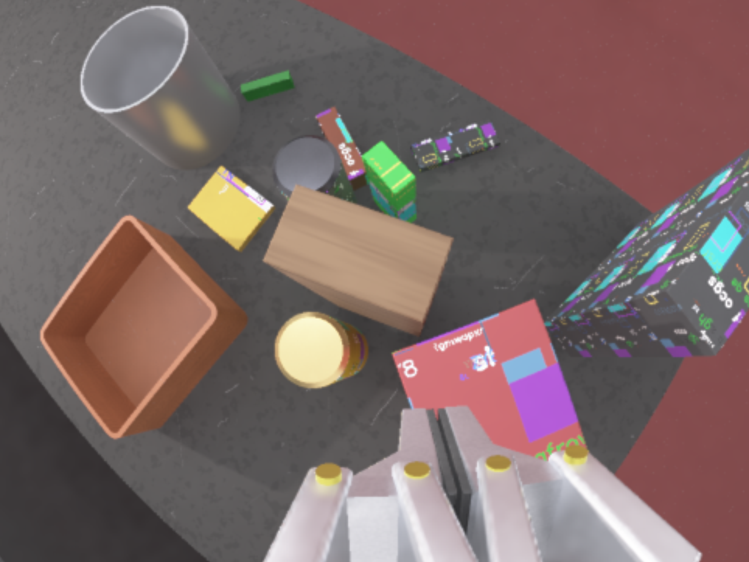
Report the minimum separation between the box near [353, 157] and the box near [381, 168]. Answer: ~0.7 inches
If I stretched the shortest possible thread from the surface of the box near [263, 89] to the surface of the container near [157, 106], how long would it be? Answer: ~0.4 inches
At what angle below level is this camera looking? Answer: ~80°
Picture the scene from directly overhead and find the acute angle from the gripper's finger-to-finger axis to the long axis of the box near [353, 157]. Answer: ~65°
